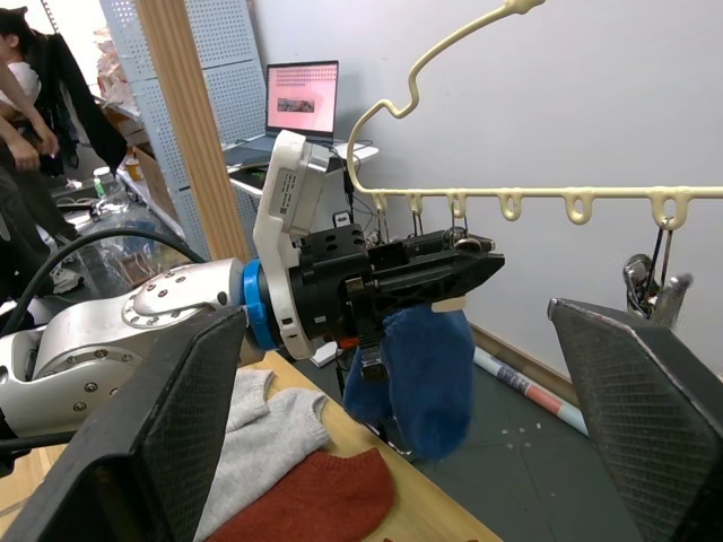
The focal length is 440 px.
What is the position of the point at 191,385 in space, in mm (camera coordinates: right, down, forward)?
(-28, 20, 73)

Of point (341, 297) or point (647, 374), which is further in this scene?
point (341, 297)

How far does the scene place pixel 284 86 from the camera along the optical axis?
1.40 m

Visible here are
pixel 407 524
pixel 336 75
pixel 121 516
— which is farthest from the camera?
pixel 336 75

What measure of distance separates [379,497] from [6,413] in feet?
0.85

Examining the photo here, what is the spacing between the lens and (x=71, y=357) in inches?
7.98

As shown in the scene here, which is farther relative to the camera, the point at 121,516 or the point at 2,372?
the point at 2,372

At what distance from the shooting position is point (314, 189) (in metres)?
0.21

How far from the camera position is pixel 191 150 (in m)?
0.45

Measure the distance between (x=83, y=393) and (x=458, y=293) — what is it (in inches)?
7.44

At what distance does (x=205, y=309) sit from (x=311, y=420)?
23.0 centimetres

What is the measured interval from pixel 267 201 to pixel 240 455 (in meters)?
0.27

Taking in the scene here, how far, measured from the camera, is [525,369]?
1.23m

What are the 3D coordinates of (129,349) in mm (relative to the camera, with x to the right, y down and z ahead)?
(-110, 39, 208)

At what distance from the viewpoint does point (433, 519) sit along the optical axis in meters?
0.34

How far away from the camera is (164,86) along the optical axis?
16.37 inches

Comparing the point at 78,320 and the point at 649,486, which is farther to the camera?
the point at 78,320

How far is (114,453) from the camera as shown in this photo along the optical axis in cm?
5.8

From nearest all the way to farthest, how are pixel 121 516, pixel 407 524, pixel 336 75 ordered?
pixel 121 516, pixel 407 524, pixel 336 75

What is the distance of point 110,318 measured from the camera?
0.22 m

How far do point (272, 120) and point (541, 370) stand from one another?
1.15m

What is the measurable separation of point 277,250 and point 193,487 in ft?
0.50

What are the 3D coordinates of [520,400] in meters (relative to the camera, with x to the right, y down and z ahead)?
(0.427, 0.358, 1.184)
